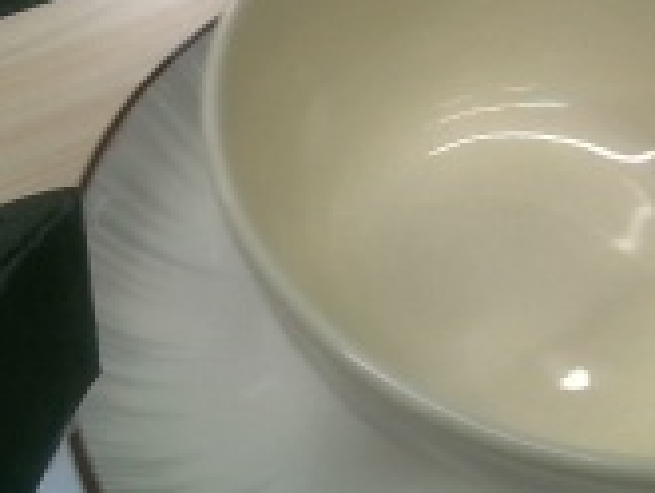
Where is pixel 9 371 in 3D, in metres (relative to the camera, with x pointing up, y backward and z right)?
(-0.011, -0.079, -0.028)

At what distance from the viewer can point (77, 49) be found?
0.260 m

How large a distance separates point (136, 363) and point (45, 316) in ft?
0.259

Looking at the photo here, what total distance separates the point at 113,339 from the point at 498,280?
0.270 ft

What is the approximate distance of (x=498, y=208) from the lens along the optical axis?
0.195m

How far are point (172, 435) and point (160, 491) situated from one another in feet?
0.045

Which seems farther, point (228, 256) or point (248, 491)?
point (228, 256)

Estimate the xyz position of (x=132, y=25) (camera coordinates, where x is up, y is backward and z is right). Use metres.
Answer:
(0.069, -0.266, -0.061)

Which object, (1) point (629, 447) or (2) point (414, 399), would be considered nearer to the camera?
(2) point (414, 399)

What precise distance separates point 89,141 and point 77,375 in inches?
6.28

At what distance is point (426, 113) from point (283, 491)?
8.3 centimetres

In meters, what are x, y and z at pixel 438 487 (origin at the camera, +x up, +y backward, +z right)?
(-0.045, -0.166, 0.021)

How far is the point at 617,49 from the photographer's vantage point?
0.583 feet

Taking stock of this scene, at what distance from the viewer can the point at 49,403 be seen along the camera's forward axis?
87 mm

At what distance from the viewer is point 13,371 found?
0.079 meters

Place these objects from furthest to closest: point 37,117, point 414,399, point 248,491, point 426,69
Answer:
point 37,117 > point 426,69 > point 248,491 > point 414,399

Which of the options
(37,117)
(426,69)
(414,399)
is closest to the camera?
(414,399)

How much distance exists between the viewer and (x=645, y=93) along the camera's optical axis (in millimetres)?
181

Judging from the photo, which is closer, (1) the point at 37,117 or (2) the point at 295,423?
(2) the point at 295,423

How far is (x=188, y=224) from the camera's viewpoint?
0.602 ft

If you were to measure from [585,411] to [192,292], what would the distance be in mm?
83

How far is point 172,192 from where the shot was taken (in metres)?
0.183

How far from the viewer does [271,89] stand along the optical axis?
0.491ft
